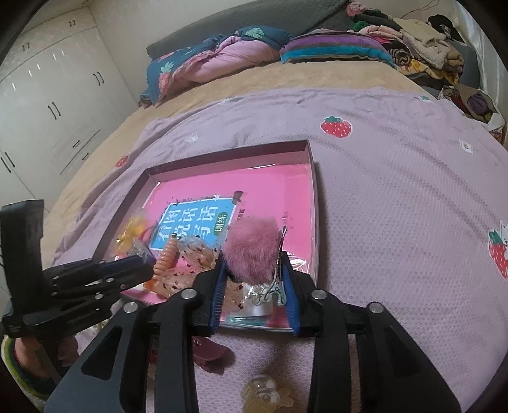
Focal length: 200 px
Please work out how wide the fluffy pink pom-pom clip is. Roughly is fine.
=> The width of the fluffy pink pom-pom clip is 3 cm.
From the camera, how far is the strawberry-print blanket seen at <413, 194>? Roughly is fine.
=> From where the picture was taken, the strawberry-print blanket seen at <413, 194> is about 17 cm away.
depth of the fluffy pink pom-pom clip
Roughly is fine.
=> The fluffy pink pom-pom clip has a depth from the camera of 10 cm.
